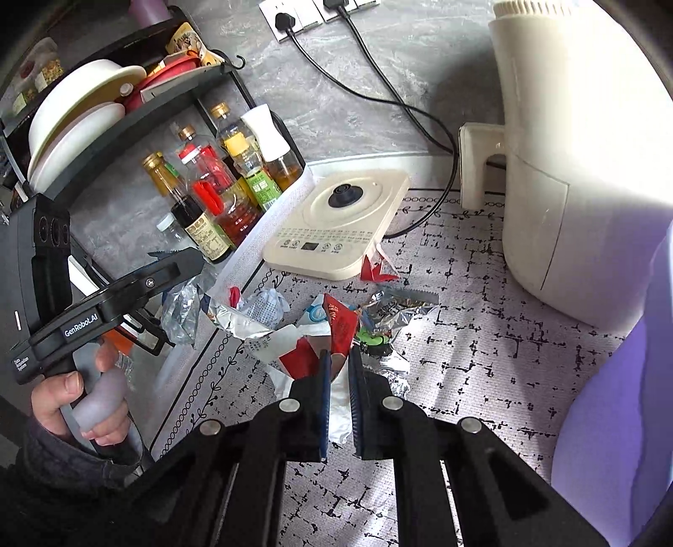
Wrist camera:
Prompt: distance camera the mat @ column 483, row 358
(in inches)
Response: 7.7 in

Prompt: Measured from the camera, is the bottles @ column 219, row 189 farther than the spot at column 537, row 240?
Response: yes

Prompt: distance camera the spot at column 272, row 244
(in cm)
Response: 37.8 cm

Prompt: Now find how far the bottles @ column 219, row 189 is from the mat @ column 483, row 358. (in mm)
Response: 424 mm

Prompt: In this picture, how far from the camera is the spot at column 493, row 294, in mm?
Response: 227 mm

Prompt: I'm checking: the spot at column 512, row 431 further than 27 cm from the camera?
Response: no

